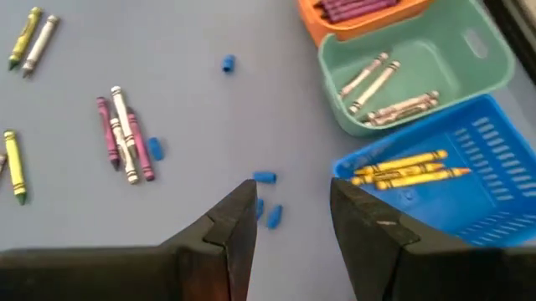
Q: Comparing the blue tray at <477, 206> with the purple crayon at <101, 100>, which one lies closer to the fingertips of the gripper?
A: the blue tray
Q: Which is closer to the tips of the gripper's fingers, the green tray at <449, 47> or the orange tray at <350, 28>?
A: the orange tray
